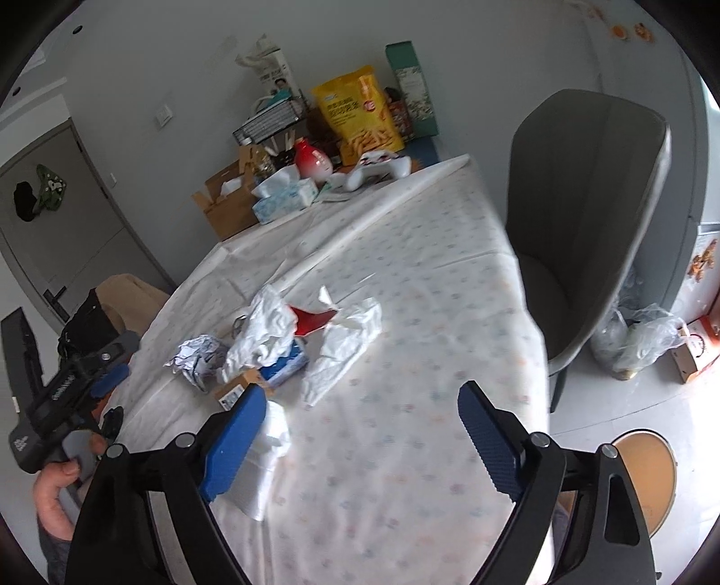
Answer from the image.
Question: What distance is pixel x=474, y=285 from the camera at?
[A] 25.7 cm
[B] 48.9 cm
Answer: [A]

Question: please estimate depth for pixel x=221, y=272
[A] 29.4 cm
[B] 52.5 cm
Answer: [B]

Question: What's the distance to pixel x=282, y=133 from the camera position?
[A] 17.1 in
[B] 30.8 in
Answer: [B]

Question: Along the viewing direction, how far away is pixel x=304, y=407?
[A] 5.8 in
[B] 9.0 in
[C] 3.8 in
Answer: [B]

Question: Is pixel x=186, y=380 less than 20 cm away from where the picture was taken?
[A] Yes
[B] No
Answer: [B]

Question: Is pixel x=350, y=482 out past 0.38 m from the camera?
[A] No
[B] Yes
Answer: [A]

